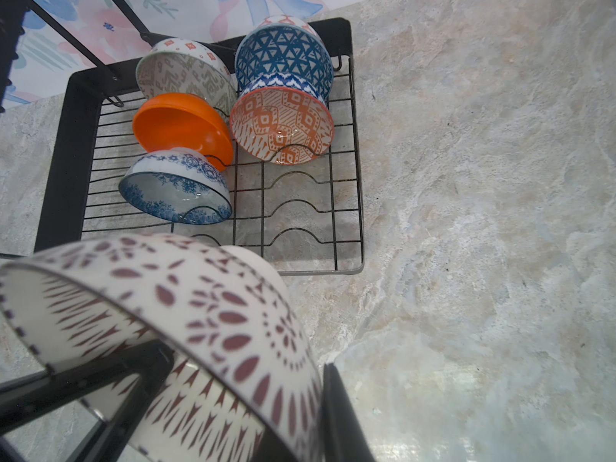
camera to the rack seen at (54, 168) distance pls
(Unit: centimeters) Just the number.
34.8

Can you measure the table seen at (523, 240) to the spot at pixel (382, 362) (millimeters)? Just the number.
204

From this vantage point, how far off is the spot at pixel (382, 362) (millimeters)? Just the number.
291

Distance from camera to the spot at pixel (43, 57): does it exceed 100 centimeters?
No

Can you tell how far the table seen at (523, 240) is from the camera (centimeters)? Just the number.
28.8

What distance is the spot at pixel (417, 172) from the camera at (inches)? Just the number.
12.9

